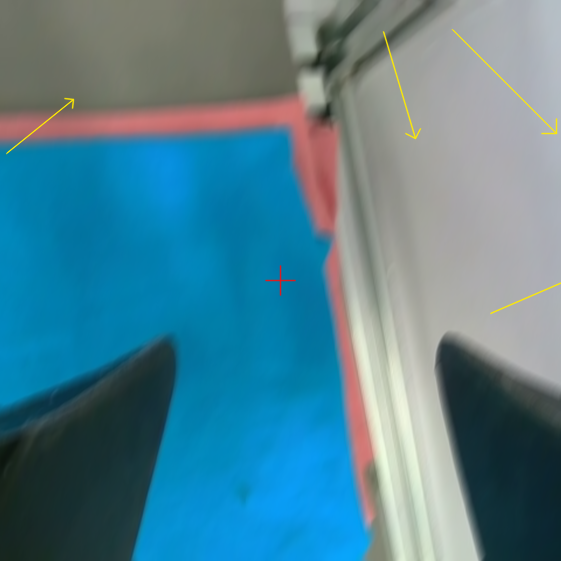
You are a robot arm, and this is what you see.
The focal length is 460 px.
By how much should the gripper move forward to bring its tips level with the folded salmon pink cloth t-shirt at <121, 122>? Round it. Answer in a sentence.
Ignoring sideways offset, the folded salmon pink cloth t-shirt at <121, 122> is ahead of the fingertips along the gripper's axis by 10 cm.
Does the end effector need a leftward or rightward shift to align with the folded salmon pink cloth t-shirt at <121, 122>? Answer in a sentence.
The folded salmon pink cloth t-shirt at <121, 122> lies to the gripper's left.
